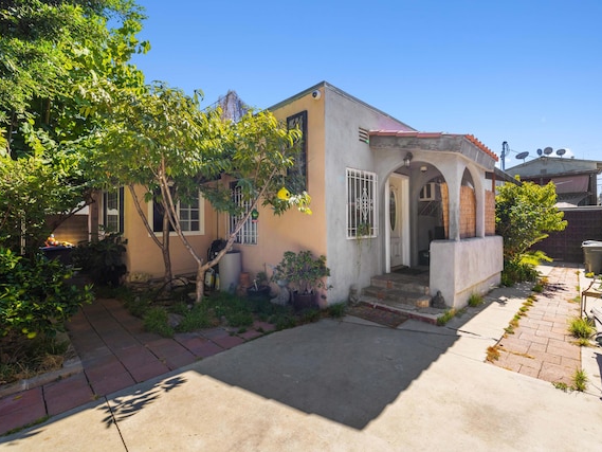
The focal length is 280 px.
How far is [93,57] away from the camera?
777 centimetres

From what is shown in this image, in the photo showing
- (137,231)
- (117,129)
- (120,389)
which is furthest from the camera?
(137,231)

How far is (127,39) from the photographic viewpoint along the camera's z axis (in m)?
9.26

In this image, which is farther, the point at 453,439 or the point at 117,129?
the point at 117,129

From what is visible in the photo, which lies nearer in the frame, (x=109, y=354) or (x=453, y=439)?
(x=453, y=439)

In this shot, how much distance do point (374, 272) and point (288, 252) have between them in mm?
2368

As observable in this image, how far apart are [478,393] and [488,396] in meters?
0.09

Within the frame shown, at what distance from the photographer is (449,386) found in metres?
3.24

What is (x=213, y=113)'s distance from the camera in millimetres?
5134

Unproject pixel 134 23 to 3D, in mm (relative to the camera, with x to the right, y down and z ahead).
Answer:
(-5380, -6573, 9447)

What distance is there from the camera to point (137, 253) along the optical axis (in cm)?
849

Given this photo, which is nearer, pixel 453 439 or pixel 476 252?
pixel 453 439

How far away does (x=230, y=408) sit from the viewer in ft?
9.64

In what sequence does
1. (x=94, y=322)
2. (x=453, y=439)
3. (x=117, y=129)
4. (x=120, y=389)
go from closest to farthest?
(x=453, y=439)
(x=120, y=389)
(x=117, y=129)
(x=94, y=322)

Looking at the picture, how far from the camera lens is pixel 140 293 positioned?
736cm

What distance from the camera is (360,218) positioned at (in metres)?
6.74

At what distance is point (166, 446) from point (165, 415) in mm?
449

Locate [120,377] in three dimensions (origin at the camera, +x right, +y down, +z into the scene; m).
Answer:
(-2.27, 1.90, 3.66)

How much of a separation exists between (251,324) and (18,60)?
21.9 ft

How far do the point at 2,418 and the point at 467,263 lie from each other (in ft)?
24.2

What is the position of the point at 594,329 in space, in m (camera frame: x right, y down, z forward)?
(4.88, 1.73, 4.57)

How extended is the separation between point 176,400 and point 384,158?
20.8ft

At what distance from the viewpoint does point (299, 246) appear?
6430 millimetres
